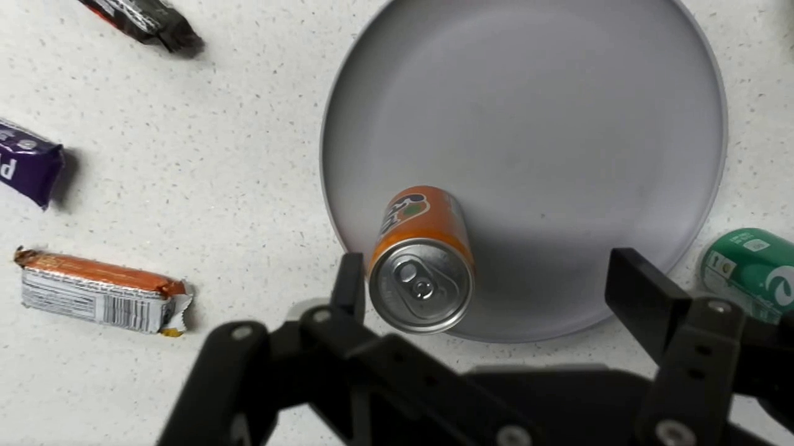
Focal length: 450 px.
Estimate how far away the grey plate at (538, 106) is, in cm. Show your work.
Physical size ≈ 27.0 cm
Edge pixels: (321, 170), (721, 170)
Size in pixels = 721 − 321 = 400 px
Distance = focal length × physical size ÷ size in pixels = 450 × 27.0 ÷ 400 = 30.4 cm
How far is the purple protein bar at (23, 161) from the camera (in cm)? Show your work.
Physical size ≈ 3.7 cm
Edge pixels: (12, 187), (36, 135)
Size in pixels = √((36 − 12)² + (187 − 135)²) = 57 px
Distance = focal length × physical size ÷ size in pixels = 450 × 3.7 ÷ 57 = 29.2 cm
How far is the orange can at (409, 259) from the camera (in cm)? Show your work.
Physical size ≈ 5.0 cm
Edge pixels: (371, 259), (472, 259)
Size in pixels = 472 − 371 = 101 px
Distance = focal length × physical size ÷ size in pixels = 450 × 5.0 ÷ 101 = 22.3 cm
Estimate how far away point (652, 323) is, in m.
0.134
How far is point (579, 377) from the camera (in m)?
0.097
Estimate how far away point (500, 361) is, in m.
0.357
